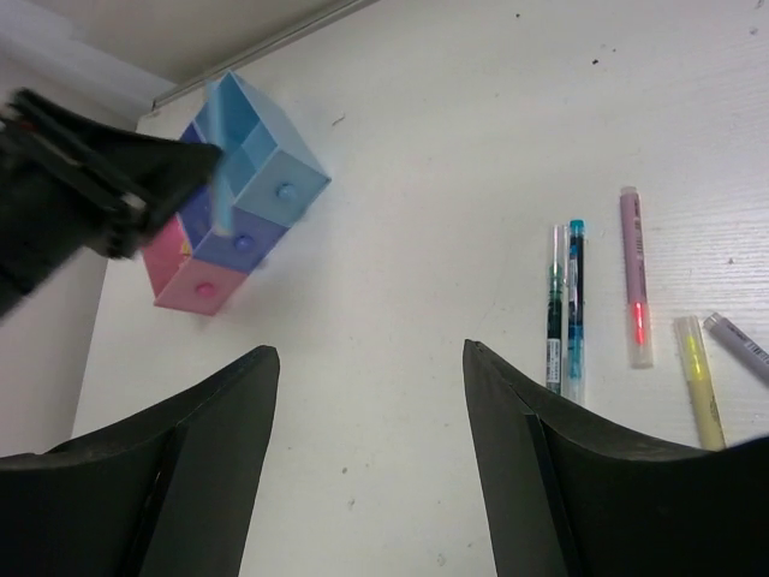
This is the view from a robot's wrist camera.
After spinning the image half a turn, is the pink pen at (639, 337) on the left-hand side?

yes

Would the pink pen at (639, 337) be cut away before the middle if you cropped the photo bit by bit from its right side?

yes

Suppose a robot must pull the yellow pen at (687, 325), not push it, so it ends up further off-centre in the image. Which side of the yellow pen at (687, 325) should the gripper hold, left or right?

right

